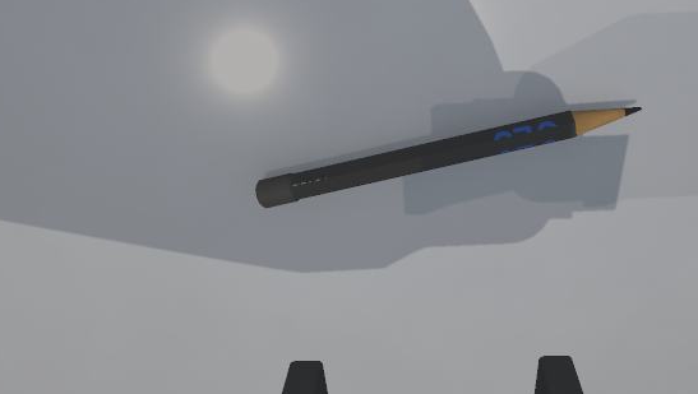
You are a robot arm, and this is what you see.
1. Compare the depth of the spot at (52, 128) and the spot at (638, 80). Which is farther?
the spot at (52, 128)
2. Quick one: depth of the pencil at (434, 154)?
The camera is 16.9 cm from the pencil at (434, 154).
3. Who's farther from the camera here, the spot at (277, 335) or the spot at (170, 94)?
The more distant is the spot at (277, 335).
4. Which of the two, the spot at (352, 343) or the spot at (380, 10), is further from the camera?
The spot at (352, 343) lies farther out.
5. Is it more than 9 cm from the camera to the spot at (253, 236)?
Yep.
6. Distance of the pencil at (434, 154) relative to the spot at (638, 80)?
I get 7.6 cm.
